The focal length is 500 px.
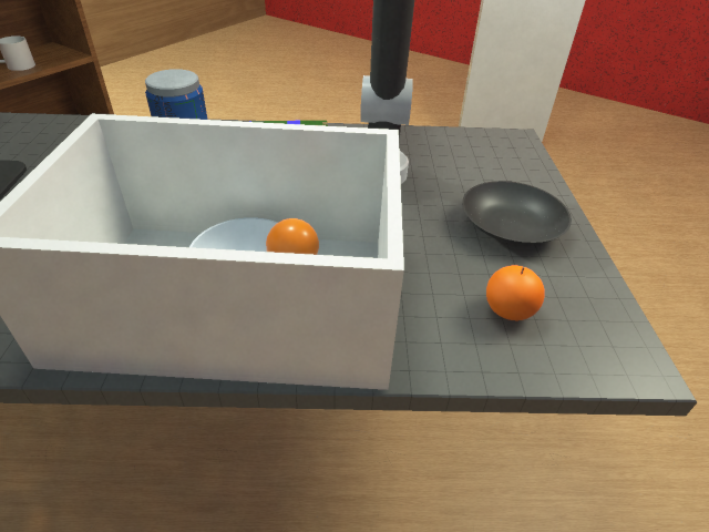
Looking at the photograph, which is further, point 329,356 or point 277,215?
point 277,215

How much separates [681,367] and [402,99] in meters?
1.188

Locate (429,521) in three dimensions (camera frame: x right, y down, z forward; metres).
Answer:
(0.158, 0.540, 1.054)

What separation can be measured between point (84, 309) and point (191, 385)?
130 millimetres

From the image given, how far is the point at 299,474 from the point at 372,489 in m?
0.166

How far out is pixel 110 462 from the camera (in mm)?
1127

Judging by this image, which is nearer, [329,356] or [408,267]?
[329,356]

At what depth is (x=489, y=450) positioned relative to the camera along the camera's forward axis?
46.48 inches

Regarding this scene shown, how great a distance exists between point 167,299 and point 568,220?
0.561 meters

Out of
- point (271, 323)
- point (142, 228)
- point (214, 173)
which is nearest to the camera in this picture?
point (271, 323)

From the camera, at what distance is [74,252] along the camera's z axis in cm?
42.1

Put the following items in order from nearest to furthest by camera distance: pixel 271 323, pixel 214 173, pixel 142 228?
pixel 271 323 → pixel 214 173 → pixel 142 228

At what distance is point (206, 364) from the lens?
1.688 ft

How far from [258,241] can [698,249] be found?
1763 mm

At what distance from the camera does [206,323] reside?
47.3 cm

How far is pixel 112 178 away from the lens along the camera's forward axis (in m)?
0.650

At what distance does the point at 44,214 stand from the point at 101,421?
0.860 meters

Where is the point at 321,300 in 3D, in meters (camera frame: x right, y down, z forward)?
(-0.029, 0.031, 0.446)

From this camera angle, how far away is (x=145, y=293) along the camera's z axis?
450mm

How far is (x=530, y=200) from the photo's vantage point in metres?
0.787

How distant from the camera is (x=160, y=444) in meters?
1.163

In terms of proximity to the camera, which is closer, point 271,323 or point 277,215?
point 271,323

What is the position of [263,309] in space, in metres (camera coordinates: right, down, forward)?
(-0.084, 0.040, 0.457)
